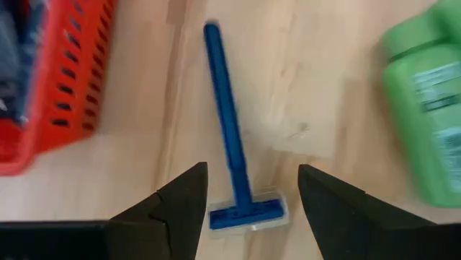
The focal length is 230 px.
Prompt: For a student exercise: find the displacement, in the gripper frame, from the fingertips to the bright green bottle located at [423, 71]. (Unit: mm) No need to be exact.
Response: 84 millimetres right, 44 millimetres up and 21 millimetres forward in the gripper frame.

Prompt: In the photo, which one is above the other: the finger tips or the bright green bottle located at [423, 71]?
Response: In the photo, the bright green bottle located at [423, 71] is above the finger tips.

